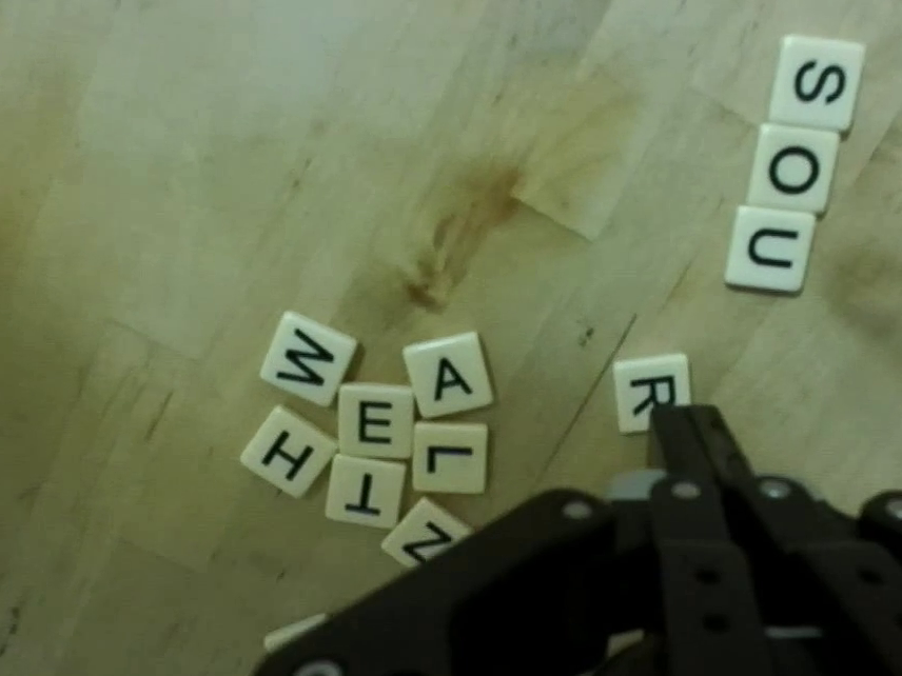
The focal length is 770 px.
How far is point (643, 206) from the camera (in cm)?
18.4
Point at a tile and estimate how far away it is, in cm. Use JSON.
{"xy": [444, 361], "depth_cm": 19.0}
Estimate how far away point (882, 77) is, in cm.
17.6
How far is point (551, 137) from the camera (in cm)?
17.9
